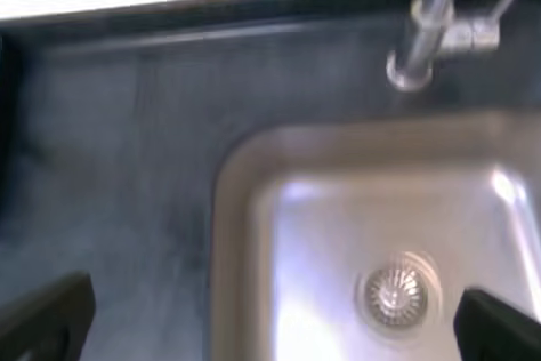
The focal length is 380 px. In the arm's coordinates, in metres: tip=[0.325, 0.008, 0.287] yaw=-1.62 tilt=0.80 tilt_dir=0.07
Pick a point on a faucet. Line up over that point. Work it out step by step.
Faucet: at (442, 34)
Where the gripper would land: (309, 289)
Offset right in the picture: about 0.122 m
Offset up in the picture: about 0.224 m
Picture right, in the arm's axes = (cos(yaw), sin(yaw)) = (cos(-1.62), sin(-1.62)) = (-0.049, -0.999)
Picture up, in the arm's axes = (-sin(yaw), cos(yaw)) = (0.999, -0.049)
Move = offset right * picture right + offset up * picture up = 0.122 * (-0.049, -0.999) + 0.224 * (0.999, -0.049) = (0.218, -0.133) m
Target = tip + move = (0.325, 0.008) + (0.218, -0.133) = (0.543, -0.125) m
Distance to move = sqrt(0.218^2 + (-0.133)^2) = 0.255 m
Lined up already (within 0.02 m)? 0.255 >= 0.02, so no
